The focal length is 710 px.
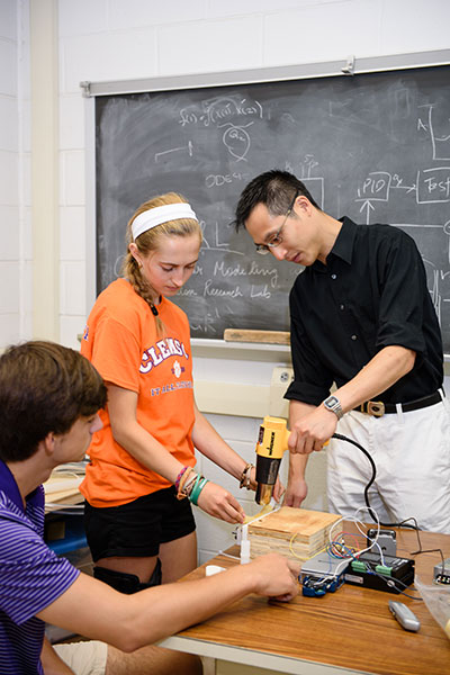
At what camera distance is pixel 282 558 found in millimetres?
1483

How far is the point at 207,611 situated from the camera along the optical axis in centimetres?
133

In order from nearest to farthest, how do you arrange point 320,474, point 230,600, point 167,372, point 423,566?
point 230,600
point 423,566
point 167,372
point 320,474

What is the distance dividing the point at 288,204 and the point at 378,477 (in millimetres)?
870

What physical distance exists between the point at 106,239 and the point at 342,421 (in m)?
1.54

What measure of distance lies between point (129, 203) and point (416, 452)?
5.81 ft

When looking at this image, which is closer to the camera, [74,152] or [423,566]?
[423,566]

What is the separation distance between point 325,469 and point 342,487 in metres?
0.61

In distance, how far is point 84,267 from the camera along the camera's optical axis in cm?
332

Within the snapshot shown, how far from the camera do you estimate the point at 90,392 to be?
1.39 m

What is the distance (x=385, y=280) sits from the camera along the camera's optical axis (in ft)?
7.04

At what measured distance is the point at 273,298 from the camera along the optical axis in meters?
2.96

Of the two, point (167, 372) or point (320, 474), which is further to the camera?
point (320, 474)

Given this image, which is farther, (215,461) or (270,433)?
(215,461)

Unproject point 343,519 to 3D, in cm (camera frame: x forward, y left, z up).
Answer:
(195, -33, -50)

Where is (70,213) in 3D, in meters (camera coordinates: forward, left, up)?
(3.33, 0.73, 0.58)

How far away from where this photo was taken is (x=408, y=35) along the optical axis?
2637mm

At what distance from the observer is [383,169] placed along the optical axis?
8.97ft

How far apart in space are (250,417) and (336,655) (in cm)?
182

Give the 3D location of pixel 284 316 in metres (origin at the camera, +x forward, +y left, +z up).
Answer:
(2.95, -0.25, 0.09)

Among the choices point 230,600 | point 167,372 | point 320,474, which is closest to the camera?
point 230,600

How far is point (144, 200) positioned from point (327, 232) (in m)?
1.23

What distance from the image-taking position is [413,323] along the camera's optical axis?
6.70 ft
